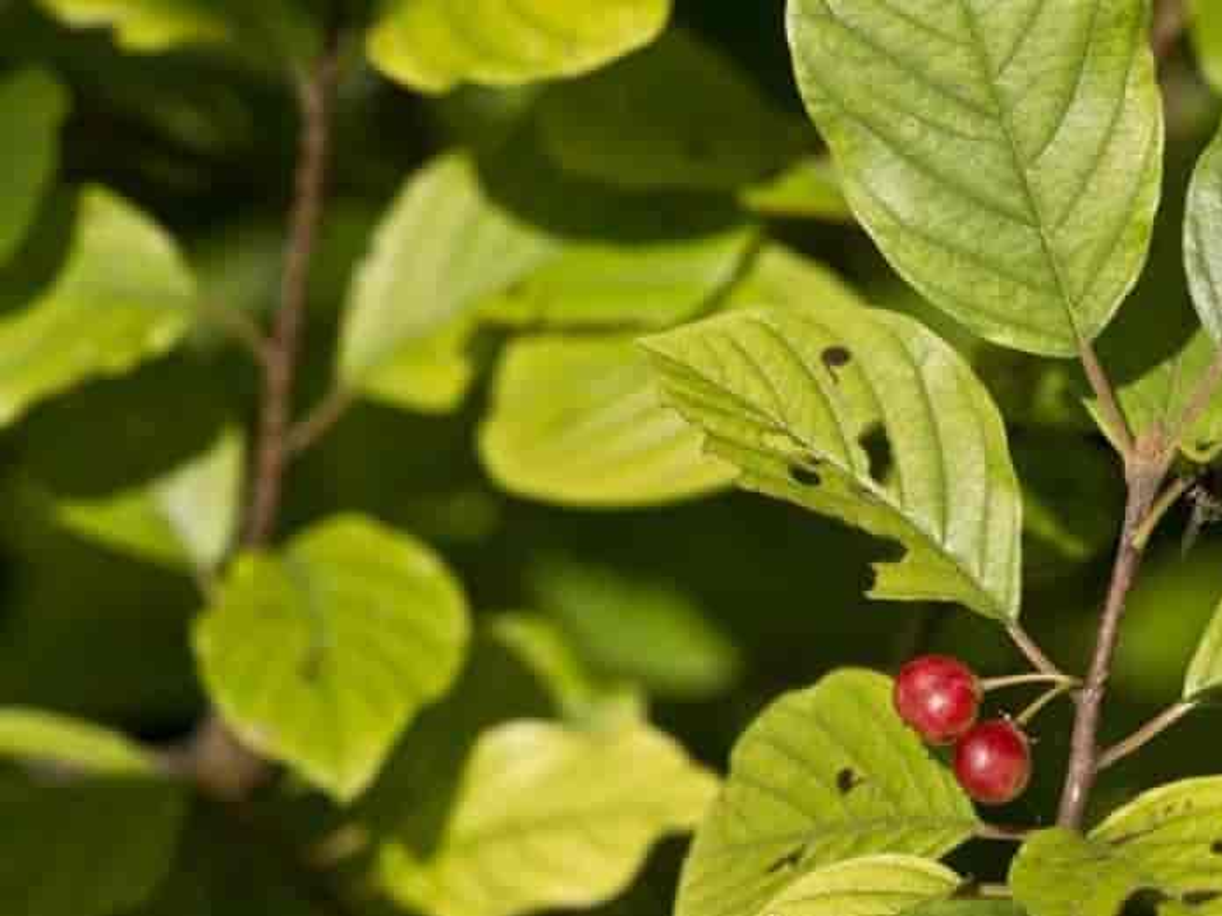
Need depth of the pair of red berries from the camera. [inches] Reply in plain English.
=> The depth is 14.8 inches.
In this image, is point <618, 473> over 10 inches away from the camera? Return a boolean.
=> true
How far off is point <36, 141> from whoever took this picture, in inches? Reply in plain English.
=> 21.0 inches or so.
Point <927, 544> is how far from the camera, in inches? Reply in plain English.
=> 14.9 inches or so.
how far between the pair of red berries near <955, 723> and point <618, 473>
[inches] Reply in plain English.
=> They're about 6.9 inches apart.
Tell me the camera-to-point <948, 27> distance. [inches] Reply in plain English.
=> It's roughly 14.9 inches from the lens.
